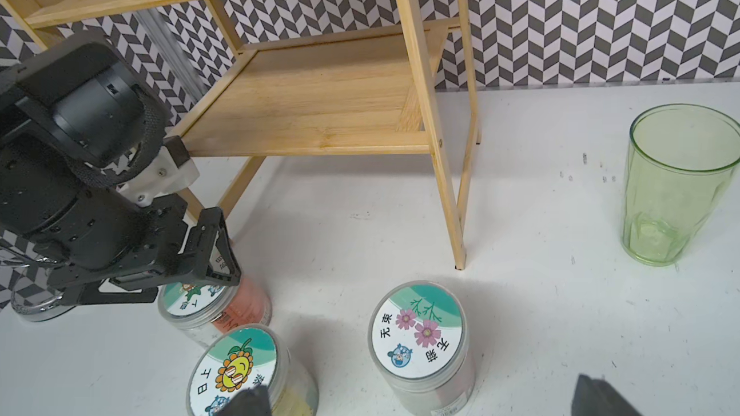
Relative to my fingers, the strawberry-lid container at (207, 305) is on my left.
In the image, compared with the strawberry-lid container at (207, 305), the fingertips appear lower.
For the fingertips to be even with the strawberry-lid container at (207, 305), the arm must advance 218 mm.
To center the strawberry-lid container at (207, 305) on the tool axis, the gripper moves 190 mm left and 182 mm down.
